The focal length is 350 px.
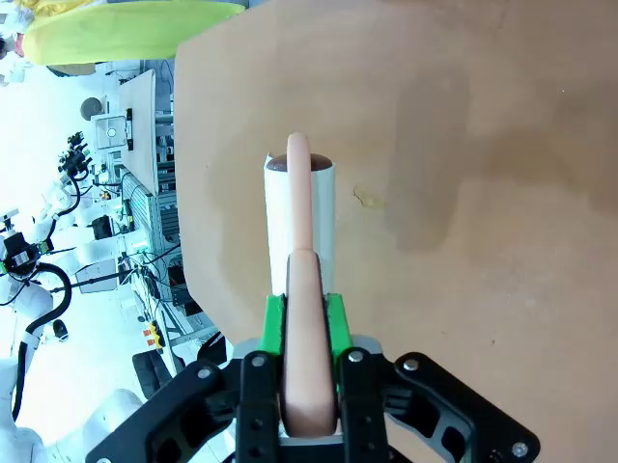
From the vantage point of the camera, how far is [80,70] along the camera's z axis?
10.648 ft

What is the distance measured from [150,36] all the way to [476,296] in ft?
7.081

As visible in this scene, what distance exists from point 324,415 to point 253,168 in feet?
1.329

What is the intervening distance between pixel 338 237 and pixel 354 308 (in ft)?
0.240

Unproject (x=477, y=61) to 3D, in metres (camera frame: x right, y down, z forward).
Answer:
(0.114, -0.121, 0.199)

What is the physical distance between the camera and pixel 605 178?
0.148 meters

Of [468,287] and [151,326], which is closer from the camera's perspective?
[468,287]

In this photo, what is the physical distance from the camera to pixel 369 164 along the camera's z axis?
300 mm

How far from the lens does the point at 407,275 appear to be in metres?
0.288

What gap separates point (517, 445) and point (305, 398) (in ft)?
0.206

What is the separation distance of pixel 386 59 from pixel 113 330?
12.253 ft

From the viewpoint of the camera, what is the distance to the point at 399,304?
0.300 meters

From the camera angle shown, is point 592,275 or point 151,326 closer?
point 592,275

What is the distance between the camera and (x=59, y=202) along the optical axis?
1443 millimetres

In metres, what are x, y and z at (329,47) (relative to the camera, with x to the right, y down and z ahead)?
(0.019, -0.187, 0.310)

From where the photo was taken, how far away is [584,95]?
0.482 ft

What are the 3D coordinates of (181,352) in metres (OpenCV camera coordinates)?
(-0.896, 0.795, 2.245)

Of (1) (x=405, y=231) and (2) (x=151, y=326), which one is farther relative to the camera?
(2) (x=151, y=326)

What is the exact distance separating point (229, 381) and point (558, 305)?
7.95 inches

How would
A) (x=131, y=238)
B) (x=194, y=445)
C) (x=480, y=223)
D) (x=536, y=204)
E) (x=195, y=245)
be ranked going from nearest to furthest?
(x=194, y=445)
(x=536, y=204)
(x=480, y=223)
(x=195, y=245)
(x=131, y=238)

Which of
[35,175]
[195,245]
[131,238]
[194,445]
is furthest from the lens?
[35,175]

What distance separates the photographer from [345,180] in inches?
12.96

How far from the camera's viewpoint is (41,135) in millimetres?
3248
